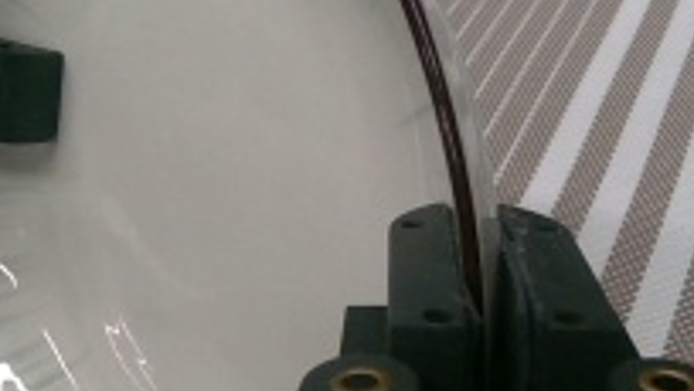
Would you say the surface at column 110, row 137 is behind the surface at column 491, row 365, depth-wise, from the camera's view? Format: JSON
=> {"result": true}
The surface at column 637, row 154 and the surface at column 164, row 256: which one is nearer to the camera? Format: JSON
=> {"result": "surface at column 164, row 256"}
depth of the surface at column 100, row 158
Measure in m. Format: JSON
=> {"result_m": 0.189}
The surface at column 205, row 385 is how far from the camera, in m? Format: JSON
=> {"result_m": 0.174}
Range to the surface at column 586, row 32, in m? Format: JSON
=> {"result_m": 0.300}
